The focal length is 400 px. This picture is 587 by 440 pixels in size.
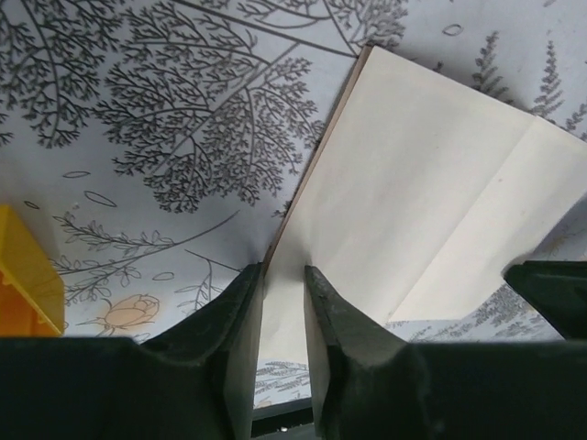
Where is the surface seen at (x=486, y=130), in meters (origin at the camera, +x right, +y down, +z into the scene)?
(0.074, -0.034, 0.151)

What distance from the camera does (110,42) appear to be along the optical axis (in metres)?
0.084

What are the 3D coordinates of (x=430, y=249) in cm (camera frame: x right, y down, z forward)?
(6.6, 1.4, 19.2)

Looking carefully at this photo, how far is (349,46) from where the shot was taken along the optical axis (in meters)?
0.107

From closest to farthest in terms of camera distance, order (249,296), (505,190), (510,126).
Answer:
(249,296) → (510,126) → (505,190)

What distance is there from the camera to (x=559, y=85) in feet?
0.499

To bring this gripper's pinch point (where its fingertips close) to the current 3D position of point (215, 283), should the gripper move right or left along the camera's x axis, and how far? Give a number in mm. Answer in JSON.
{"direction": "left", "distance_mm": 25}

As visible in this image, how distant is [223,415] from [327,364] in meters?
0.020

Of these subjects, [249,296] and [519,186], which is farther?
[519,186]

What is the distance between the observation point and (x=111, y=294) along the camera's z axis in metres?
0.131

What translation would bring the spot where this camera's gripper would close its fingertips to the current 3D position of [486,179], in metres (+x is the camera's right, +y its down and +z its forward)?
(0.088, -0.038, 0.023)

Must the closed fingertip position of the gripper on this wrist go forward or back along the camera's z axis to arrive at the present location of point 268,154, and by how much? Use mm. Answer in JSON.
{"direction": "back", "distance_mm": 30}

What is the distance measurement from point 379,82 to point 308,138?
0.027m

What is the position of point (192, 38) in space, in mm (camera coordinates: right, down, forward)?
(-23, -41, 90)

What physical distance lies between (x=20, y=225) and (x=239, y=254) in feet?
0.223

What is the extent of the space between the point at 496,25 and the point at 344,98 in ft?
0.175

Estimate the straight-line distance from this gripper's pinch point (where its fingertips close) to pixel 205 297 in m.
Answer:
0.031

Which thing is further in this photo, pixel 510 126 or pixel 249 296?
pixel 510 126

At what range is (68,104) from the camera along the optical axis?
0.088 m

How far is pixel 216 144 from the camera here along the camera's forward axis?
11.0 centimetres

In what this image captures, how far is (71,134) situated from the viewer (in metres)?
0.092

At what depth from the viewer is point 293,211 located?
139mm

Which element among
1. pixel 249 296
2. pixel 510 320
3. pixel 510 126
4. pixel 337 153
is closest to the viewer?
pixel 249 296

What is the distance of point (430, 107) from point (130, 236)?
105 millimetres

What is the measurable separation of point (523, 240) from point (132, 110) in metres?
0.219

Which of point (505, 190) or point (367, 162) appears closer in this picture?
point (367, 162)

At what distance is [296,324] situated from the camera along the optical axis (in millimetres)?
189
